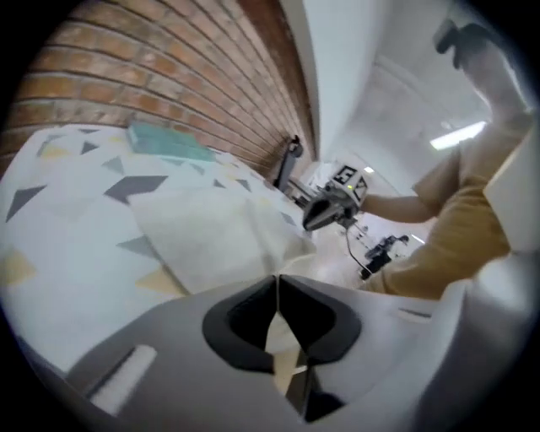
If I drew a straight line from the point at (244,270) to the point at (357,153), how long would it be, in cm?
313 cm.
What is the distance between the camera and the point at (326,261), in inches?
83 in.
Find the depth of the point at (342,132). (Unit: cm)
229 cm.
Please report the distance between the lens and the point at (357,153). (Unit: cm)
224 cm.
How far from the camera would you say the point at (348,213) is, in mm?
280 mm.
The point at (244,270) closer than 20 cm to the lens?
Yes.
